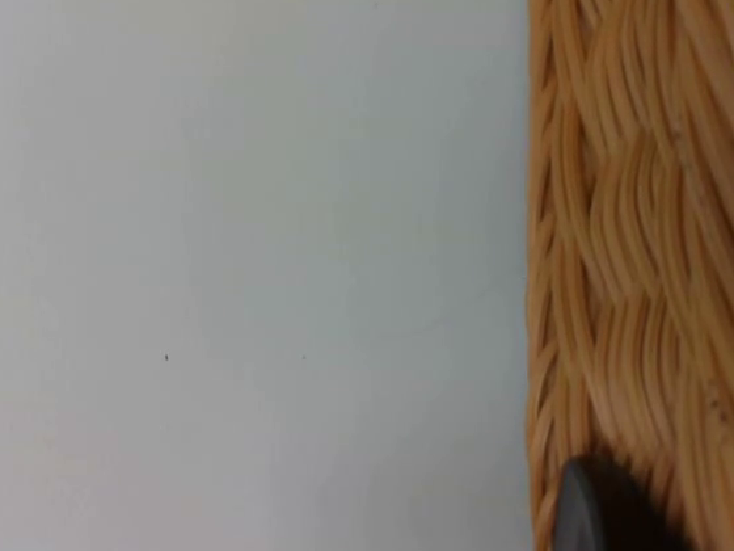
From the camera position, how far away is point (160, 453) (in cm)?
19.4

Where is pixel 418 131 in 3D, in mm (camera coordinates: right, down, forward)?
(14, -38, 213)

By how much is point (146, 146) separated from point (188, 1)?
3.7cm

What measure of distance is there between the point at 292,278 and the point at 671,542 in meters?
0.134

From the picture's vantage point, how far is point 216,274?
0.660 feet

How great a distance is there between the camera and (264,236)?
20.7cm

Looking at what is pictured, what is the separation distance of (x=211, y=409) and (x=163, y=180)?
0.190ft

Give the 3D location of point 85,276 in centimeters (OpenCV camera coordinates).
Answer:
(-6.5, 0.0, 18.7)

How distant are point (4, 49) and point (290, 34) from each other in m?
0.069

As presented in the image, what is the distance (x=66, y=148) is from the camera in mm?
185

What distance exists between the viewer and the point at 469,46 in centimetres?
21.2

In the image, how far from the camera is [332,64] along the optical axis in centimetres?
21.3

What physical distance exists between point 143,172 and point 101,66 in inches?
1.02

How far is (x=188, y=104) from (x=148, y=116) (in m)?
0.010

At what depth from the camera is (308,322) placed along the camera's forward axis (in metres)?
0.212

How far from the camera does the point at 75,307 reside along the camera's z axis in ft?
0.610

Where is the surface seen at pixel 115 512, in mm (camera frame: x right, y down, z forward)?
(-59, 56, 189)

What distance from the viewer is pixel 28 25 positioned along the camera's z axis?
181mm
